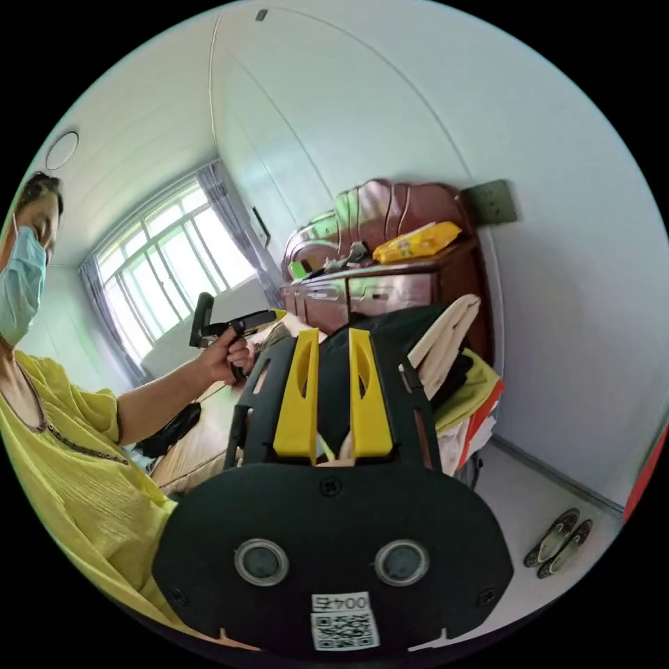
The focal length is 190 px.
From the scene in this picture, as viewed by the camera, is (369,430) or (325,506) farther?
(369,430)

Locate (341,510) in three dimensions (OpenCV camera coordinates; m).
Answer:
(0.002, 0.045, 0.039)

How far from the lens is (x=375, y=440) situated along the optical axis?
2.46 inches

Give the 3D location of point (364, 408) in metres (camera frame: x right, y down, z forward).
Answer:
(0.012, 0.027, 0.073)

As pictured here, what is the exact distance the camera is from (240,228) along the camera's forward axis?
2.29m

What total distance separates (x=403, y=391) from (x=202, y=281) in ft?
10.26

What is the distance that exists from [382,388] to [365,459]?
0.102ft

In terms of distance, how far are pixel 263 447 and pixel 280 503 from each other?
0.074 ft

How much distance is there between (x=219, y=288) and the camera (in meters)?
2.47

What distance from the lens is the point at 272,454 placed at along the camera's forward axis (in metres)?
0.06

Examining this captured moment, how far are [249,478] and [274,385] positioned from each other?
0.04m

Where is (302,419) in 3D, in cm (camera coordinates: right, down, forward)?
(-1.2, 3.0, 6.9)

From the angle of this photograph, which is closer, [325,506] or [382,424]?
[325,506]

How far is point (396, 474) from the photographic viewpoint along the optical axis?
0.151 feet

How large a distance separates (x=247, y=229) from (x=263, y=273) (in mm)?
687

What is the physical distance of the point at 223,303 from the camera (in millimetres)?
2506

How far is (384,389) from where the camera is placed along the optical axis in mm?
80

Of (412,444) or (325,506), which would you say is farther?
(412,444)

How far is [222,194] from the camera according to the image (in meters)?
2.08

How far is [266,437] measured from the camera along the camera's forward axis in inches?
2.45
